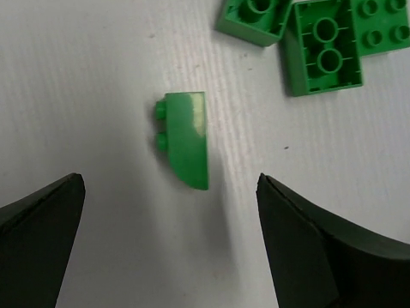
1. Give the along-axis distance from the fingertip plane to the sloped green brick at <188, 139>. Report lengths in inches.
Approx. 0.8 inches.
